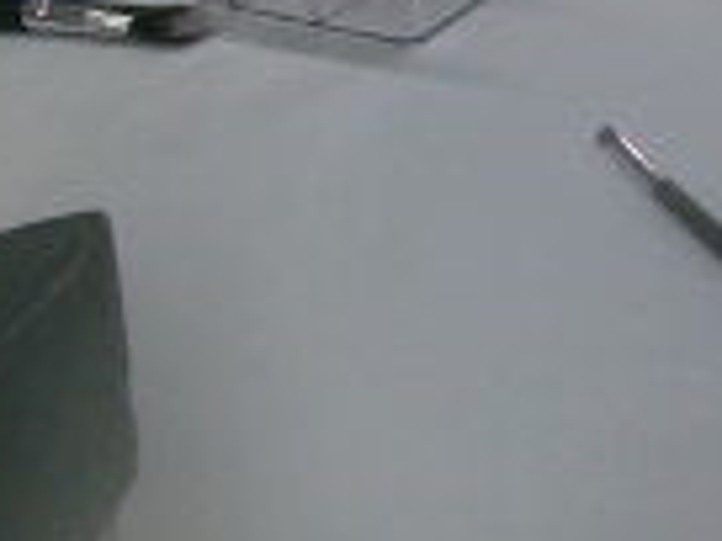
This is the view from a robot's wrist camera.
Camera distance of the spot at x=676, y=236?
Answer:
273 millimetres
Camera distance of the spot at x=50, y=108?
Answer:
386 millimetres
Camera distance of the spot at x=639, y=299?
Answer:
256 millimetres
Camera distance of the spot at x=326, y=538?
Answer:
219 millimetres
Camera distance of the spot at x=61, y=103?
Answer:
390 millimetres
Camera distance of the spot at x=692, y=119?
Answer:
316 millimetres
